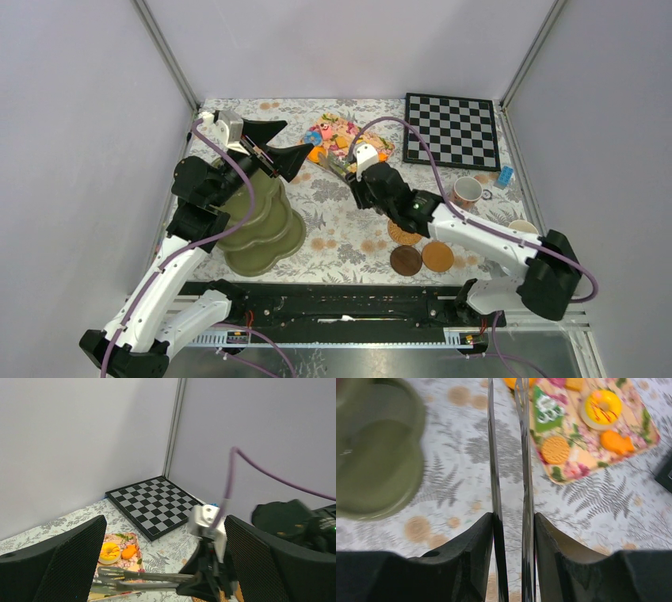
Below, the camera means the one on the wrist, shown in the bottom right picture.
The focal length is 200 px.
(1) How far must you still advance to be level with the toy doughnut located at (600, 407)?
Solution: 23.4 cm.
(2) If you want to line up with the toy doughnut located at (600, 407), is it a left or a right move?
Solution: Right.
